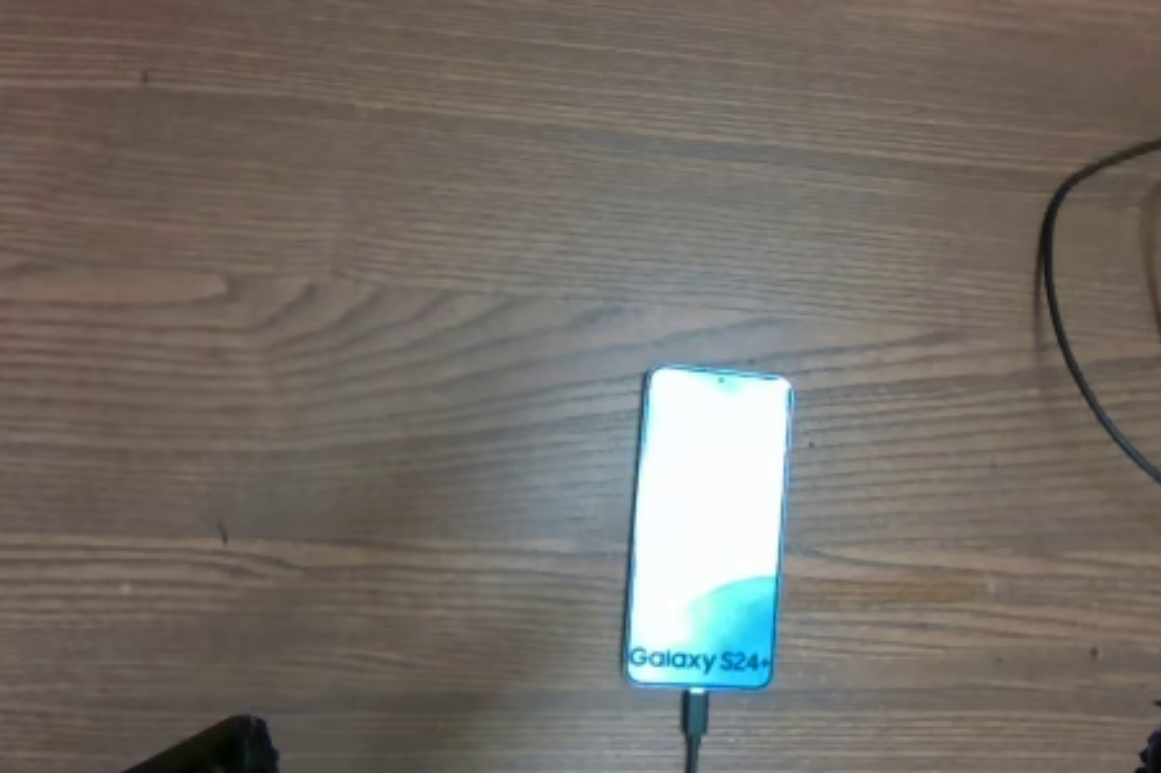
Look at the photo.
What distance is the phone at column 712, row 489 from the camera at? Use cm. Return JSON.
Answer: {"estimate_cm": 42.0}
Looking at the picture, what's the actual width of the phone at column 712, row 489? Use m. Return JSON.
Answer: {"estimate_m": 0.074}
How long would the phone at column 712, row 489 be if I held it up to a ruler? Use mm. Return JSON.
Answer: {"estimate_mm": 156}
